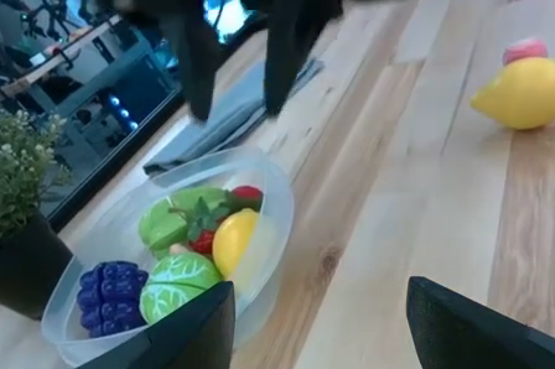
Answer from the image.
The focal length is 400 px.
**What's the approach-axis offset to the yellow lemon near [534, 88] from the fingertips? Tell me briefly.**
Something like 16.6 centimetres.

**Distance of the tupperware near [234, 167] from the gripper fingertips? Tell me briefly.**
roughly 22.3 centimetres

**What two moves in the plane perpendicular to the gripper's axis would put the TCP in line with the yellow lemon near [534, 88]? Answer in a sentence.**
The gripper should go 14.6 centimetres to the right and 5.2 centimetres up.

